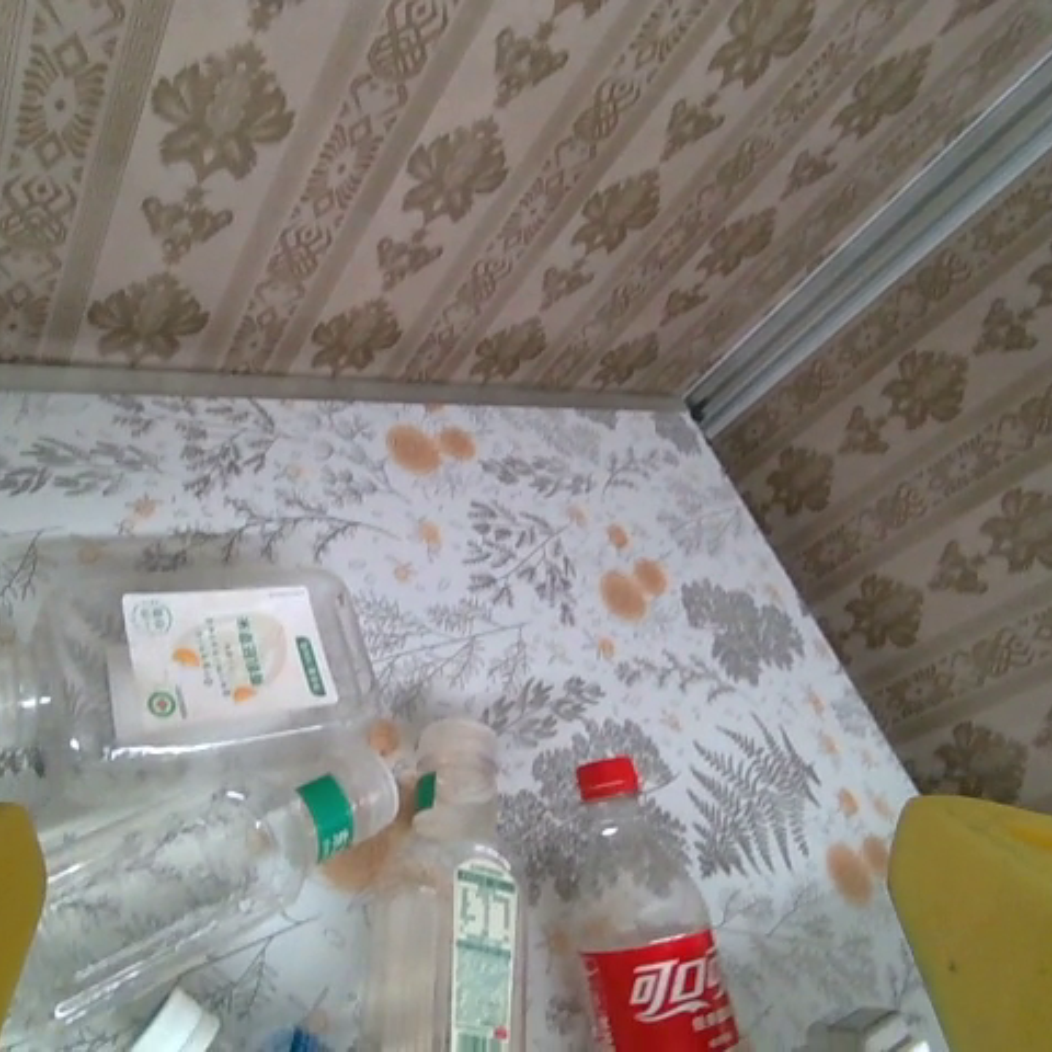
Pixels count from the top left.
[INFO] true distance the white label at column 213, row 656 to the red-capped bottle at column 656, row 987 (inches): 9.2
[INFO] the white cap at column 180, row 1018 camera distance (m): 0.291
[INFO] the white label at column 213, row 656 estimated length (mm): 92
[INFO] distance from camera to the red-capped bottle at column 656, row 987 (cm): 35.8
